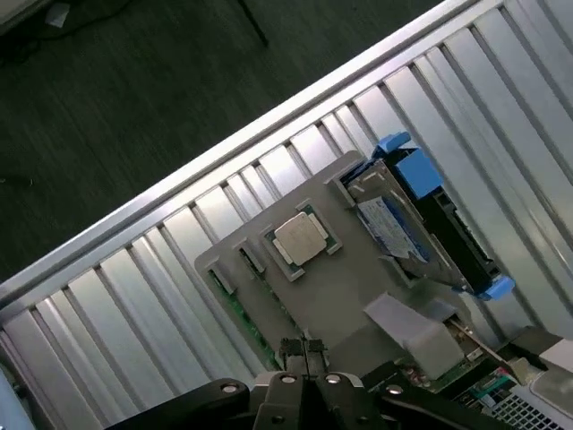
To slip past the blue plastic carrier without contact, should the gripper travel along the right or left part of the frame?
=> left
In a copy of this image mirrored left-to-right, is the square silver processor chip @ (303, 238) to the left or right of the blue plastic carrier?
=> right
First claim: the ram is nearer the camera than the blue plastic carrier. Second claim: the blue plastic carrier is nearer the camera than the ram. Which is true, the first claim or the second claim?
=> the second claim
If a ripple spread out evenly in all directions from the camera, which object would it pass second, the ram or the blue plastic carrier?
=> the ram
